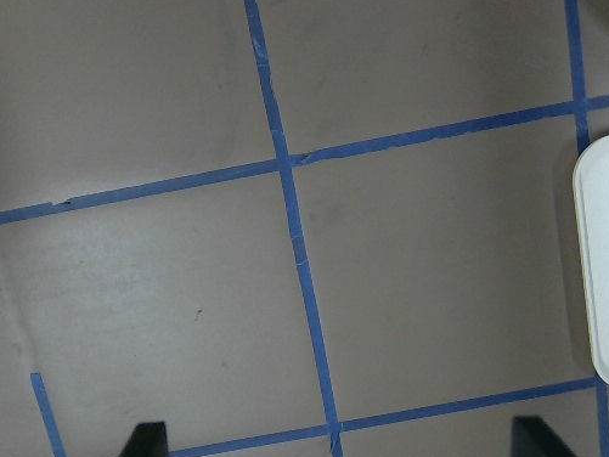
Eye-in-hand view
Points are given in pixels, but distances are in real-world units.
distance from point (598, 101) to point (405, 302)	22.0 centimeters
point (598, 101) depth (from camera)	44.8 centimeters
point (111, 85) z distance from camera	43.7 centimeters
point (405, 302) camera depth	48.0 centimeters
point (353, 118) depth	44.6 centimeters
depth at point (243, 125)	44.5 centimeters
